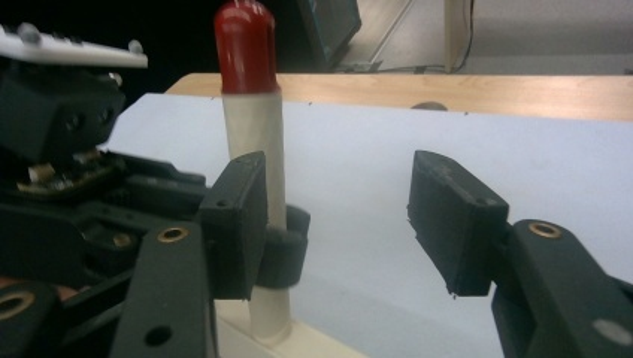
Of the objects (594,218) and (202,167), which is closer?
(594,218)

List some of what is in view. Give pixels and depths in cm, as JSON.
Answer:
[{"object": "red cap", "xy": [245, 27], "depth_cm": 10.7}]

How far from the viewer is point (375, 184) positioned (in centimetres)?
32.1

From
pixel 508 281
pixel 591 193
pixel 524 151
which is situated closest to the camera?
pixel 508 281

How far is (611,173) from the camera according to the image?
0.845 ft

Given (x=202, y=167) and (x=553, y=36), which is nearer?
(x=202, y=167)

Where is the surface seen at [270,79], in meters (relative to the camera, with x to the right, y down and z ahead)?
(-0.016, -0.036, 0.118)

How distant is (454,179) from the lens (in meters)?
0.084

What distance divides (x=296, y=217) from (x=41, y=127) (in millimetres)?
106

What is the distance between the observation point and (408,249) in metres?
0.264

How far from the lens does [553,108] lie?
34.5 centimetres

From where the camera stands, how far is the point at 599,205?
9.59 inches

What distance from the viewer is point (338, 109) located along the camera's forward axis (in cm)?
42.3

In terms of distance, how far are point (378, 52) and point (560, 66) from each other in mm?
875

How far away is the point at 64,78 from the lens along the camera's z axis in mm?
128

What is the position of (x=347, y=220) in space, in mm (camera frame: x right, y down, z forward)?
(29, 38, 302)

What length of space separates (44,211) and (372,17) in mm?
2441

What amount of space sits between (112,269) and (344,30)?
201.9 cm
